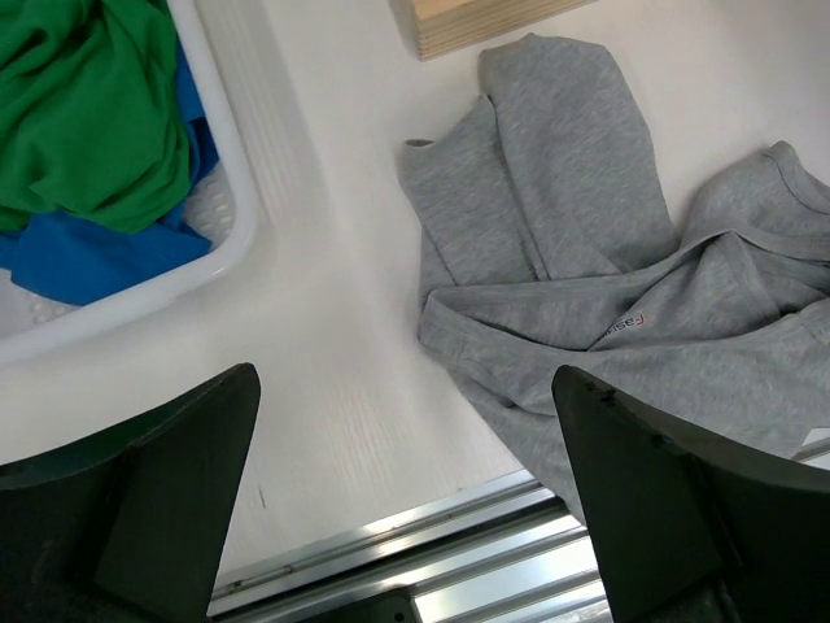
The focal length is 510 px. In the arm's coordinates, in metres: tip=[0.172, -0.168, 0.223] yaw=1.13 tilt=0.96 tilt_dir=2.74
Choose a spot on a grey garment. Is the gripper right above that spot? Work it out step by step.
Grey garment: at (558, 265)
Where the gripper would land: (426, 372)
Offset right in the image ≈ 0.087 m
Offset up in the image ≈ 0.072 m
Image right, in the arm's axes = (cos(yaw), sin(yaw)) = (cos(1.13), sin(1.13)) = (0.427, 0.904)
Image up, in the arm's axes = (-sin(yaw), cos(yaw)) = (-0.904, 0.427)
Move = offset right × image right + offset up × image up = 0.087 × (0.427, 0.904) + 0.072 × (-0.904, 0.427) = (-0.028, 0.109) m
Target = tip + move = (0.172, -0.168) + (-0.028, 0.109) = (0.144, -0.059) m
Distance to move = √((-0.028)² + 0.109²) = 0.113 m
Lined up (within 0.02 m)? 0.113 ≥ 0.02, so no
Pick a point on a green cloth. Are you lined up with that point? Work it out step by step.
Green cloth: at (94, 139)
Where the gripper would land: (426, 372)
Offset right in the image ≈ -0.194 m
Offset up in the image ≈ 0.133 m
Image right, in the arm's axes = (cos(yaw), sin(yaw)) = (cos(1.13), sin(1.13)) = (0.427, 0.904)
Image up, in the arm's axes = (-sin(yaw), cos(yaw)) = (-0.904, 0.427)
Move = offset right × image right + offset up × image up = -0.194 × (0.427, 0.904) + 0.133 × (-0.904, 0.427) = (-0.203, -0.119) m
Target = tip + move = (0.172, -0.168) + (-0.203, -0.119) = (-0.031, -0.287) m
Distance to move = √((-0.203)² + (-0.119)²) = 0.235 m
Lined up (within 0.02 m)? 0.235 ≥ 0.02, so no
